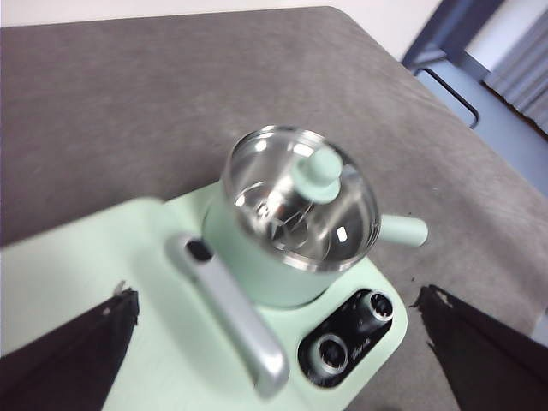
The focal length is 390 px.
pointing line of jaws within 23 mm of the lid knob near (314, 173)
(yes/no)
No

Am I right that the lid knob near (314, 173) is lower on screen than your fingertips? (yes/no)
No.

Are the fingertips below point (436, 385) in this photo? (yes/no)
No.

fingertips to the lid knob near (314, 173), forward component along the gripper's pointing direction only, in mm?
216 mm in the pointing direction.

